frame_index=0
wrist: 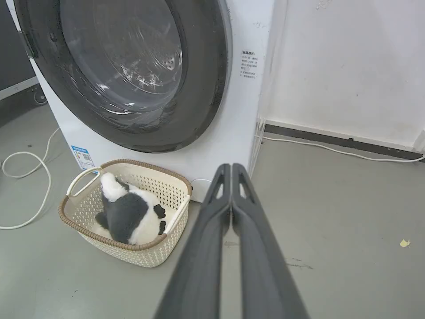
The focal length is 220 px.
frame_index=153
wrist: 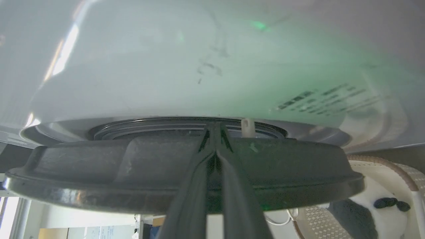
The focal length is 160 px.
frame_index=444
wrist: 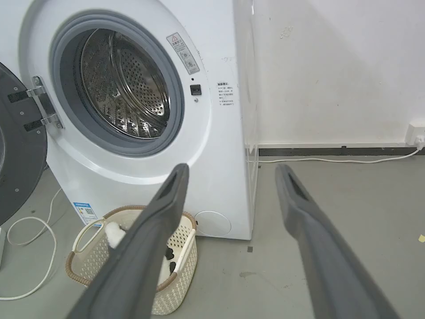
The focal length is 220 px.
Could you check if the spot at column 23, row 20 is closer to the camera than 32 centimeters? nope
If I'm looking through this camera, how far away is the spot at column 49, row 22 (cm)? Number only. 46.8
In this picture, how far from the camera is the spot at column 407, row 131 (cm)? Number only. 86.6
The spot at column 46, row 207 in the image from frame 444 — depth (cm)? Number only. 101.3
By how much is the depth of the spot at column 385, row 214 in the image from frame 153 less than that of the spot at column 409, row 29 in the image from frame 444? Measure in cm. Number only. 37.9
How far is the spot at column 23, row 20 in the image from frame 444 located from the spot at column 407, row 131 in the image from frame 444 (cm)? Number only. 132.5
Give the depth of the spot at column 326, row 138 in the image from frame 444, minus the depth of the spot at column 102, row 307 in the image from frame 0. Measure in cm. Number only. 45.7
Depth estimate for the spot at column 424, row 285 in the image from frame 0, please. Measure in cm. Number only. 51.9
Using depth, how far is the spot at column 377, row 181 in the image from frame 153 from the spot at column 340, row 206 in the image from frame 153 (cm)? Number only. 9.6
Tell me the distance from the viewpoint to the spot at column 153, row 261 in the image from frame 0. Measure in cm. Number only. 53.5
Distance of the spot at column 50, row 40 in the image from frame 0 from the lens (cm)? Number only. 49.5
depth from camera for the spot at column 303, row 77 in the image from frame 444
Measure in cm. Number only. 85.5
